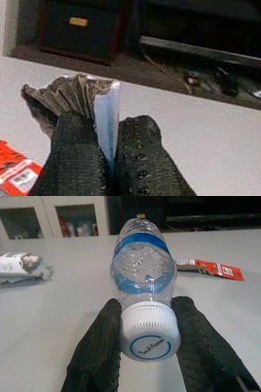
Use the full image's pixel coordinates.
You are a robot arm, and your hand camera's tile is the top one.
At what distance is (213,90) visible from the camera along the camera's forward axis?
111.7cm

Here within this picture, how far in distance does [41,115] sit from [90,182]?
0.156 feet

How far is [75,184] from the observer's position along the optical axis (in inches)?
2.56

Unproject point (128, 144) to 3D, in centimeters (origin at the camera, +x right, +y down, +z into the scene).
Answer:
(-0.1, 1.0, 8.2)

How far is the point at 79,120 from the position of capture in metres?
0.09

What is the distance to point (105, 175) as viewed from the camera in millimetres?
72

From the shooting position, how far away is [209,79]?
46.65 inches

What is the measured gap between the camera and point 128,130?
91mm

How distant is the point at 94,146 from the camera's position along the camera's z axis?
7.8 cm

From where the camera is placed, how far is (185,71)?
1221 millimetres

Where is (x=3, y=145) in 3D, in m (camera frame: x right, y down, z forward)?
(-0.133, 0.050, 0.388)

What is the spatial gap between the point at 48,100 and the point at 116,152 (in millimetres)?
31

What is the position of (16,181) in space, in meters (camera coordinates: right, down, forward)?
(-0.106, 0.078, 0.348)

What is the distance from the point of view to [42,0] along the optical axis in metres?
1.11

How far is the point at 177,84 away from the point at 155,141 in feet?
3.41
